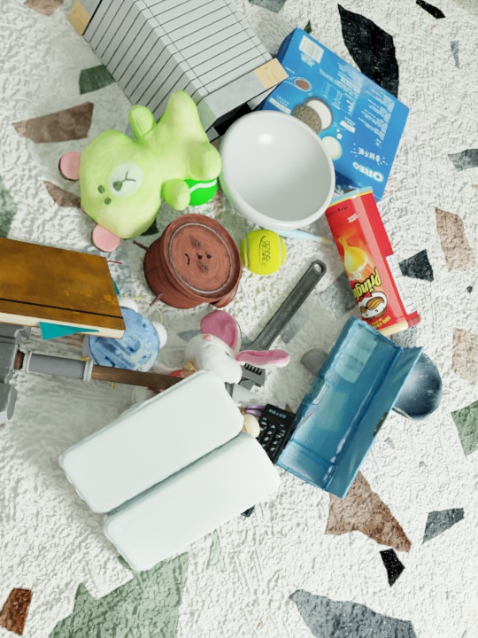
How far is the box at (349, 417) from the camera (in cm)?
108.2
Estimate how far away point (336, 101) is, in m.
1.251
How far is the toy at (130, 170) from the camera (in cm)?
104.5
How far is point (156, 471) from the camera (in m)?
0.917
